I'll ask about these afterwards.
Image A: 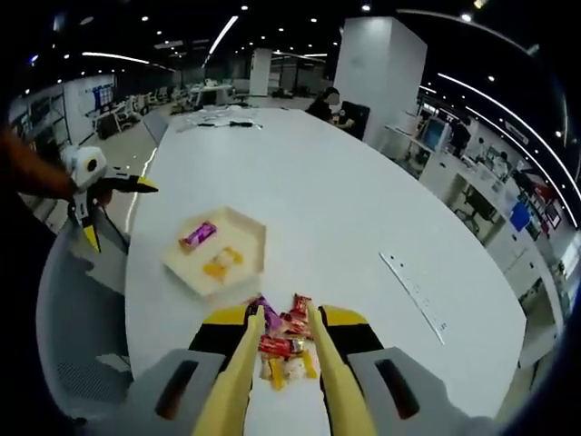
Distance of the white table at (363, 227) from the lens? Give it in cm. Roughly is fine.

Close to 50 cm.

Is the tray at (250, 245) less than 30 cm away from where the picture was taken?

Nope.

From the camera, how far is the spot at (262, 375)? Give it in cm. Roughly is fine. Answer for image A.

22 cm, roughly.

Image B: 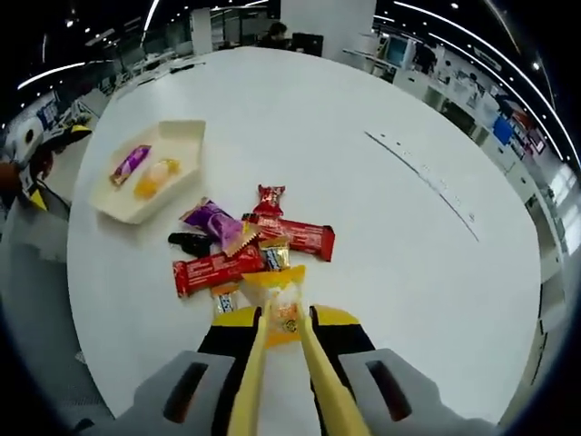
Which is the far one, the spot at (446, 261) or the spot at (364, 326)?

The spot at (446, 261) is farther.

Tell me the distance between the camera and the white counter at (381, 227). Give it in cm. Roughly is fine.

Depth: 20 cm.

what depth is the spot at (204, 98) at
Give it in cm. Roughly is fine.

About 38 cm from the camera.

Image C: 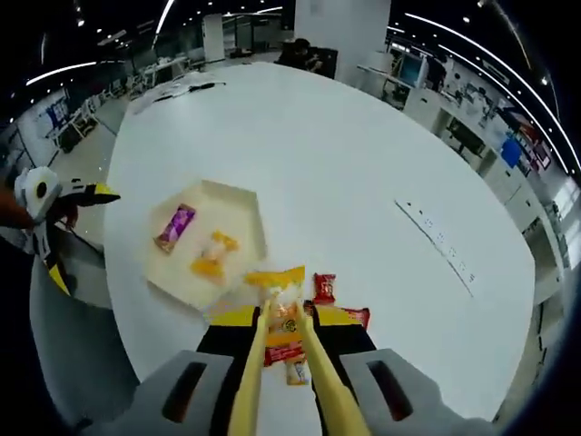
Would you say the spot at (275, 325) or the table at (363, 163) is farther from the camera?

The table at (363, 163) is the more distant one.

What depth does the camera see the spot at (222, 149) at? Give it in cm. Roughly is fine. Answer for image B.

Roughly 26 cm from the viewpoint.

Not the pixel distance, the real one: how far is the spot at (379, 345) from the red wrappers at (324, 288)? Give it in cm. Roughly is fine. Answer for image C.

About 12 cm.

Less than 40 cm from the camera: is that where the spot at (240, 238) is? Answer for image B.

Yep.

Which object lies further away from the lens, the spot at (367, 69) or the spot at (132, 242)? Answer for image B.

The spot at (367, 69) is farther.

